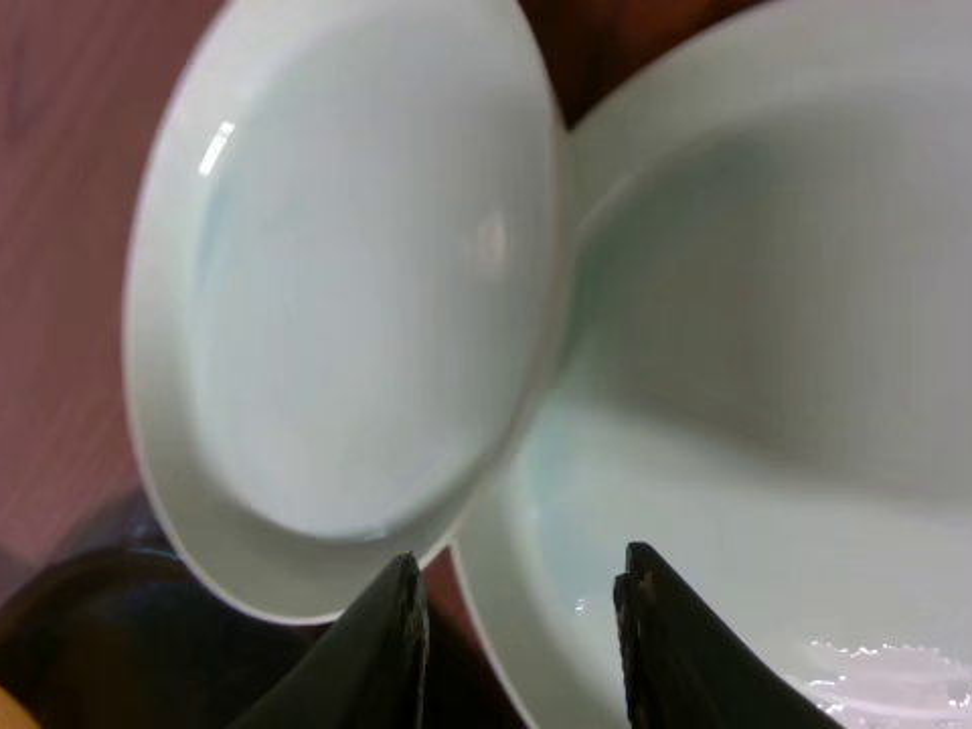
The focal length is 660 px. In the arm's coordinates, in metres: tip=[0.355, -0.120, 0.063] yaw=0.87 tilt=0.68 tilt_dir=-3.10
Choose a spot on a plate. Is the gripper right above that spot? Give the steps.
Plate: pixel (849, 416)
Spot straight below the gripper: (649, 523)
Offset right in the picture: about 0.043 m
Offset up in the picture: about 0.026 m
Picture right, in the arm's axes = (cos(yaw), sin(yaw)) = (cos(0.87), sin(0.87)) = (0.645, 0.764)
Picture up, in the arm's axes = (-sin(yaw), cos(yaw)) = (-0.764, 0.645)
Move = offset right * picture right + offset up * picture up = 0.043 * (0.645, 0.764) + 0.026 * (-0.764, 0.645) = (0.008, 0.050) m
New position = tip + move = (0.355, -0.120) + (0.008, 0.050) = (0.363, -0.070) m
Distance to move = sqrt(0.008^2 + 0.050^2) = 0.051 m
Lined up (within 0.02 m)? 0.051 >= 0.02, so no
